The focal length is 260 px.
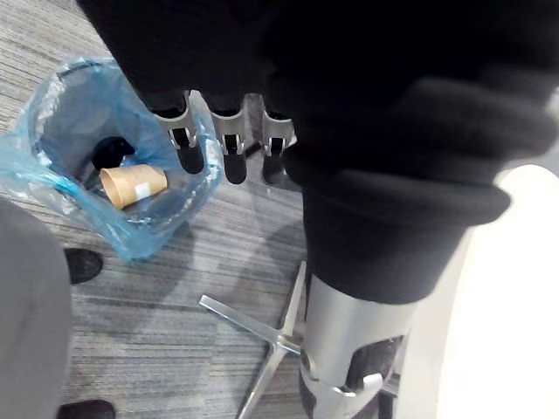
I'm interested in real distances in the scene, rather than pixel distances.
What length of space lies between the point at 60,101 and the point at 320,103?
1.305ft

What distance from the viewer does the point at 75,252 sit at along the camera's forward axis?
502 millimetres

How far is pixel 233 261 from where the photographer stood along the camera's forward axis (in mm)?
663

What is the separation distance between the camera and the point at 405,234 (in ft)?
0.197

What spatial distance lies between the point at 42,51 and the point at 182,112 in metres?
0.652

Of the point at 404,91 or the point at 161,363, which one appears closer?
the point at 404,91

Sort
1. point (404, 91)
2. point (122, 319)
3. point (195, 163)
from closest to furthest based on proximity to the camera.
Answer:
1. point (404, 91)
2. point (195, 163)
3. point (122, 319)

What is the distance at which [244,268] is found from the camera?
674mm

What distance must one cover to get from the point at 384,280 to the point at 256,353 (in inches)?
26.73

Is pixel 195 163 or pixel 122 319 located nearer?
pixel 195 163

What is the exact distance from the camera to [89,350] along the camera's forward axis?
0.498 m

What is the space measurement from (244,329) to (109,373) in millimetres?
278

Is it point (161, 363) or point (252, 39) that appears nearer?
point (252, 39)

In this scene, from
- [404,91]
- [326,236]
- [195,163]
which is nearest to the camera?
[404,91]

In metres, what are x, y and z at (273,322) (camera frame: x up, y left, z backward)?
(-0.274, 0.033, -0.694)

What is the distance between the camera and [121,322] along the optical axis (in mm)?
530

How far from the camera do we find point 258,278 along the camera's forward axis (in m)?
0.690

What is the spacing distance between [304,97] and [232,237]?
632 millimetres

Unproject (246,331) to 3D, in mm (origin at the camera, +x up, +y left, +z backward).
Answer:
(-281, 99, -655)

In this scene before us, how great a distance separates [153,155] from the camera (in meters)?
0.550

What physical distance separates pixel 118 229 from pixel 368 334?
1.102ft

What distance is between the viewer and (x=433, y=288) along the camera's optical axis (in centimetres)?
7.4

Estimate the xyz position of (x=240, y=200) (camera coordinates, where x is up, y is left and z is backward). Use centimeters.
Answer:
(4.8, 12.2, -69.8)
